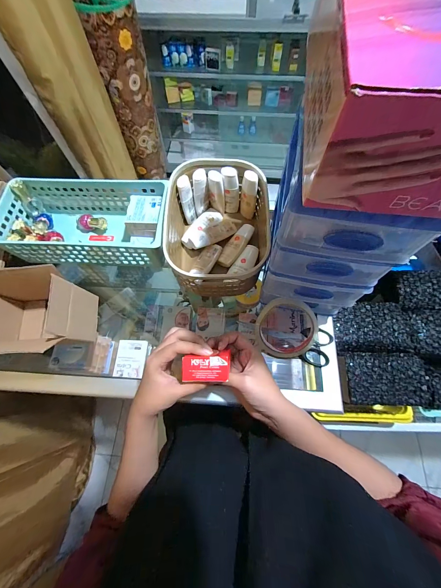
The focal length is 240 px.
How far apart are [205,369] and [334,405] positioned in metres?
0.214

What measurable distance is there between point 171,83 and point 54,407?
67.89 inches

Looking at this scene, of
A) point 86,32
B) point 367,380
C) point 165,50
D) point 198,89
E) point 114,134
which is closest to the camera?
point 367,380

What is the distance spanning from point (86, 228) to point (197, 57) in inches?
53.87

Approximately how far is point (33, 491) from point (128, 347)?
72.0cm

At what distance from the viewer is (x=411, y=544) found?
0.240 m

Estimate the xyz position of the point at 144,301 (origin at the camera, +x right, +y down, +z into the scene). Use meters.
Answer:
(-0.278, 0.027, 0.881)

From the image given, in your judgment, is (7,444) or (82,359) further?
(7,444)

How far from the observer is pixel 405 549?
9.59 inches

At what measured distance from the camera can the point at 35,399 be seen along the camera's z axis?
2.690 ft

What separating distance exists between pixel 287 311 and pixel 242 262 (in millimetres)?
132

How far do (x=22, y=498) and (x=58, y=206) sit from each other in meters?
0.941

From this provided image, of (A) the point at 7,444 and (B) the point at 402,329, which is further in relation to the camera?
(A) the point at 7,444

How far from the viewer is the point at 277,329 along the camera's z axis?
0.455 meters

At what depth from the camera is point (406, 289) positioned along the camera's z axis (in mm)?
504

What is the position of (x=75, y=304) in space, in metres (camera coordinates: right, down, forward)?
(-0.212, 0.015, 0.351)

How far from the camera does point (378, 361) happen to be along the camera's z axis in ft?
1.430

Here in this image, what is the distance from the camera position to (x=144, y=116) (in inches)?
46.81

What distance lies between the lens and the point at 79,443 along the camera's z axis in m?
1.065

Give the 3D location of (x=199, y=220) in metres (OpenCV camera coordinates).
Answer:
(-0.041, -0.141, 0.458)

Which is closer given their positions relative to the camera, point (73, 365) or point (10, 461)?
point (73, 365)

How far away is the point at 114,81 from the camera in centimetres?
102.0

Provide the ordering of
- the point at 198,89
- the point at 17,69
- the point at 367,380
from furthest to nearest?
the point at 198,89 → the point at 17,69 → the point at 367,380
